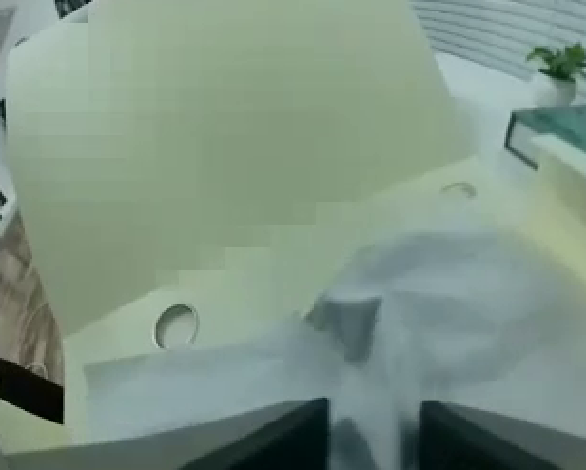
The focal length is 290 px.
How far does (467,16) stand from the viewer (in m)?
0.466

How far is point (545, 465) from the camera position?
0.121ft

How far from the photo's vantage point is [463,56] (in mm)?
527

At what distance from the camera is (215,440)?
0.229 ft

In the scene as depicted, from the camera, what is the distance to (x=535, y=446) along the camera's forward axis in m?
0.042

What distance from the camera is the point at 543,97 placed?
0.240 metres

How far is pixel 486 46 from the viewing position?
17.78 inches

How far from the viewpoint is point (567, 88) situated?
214 mm
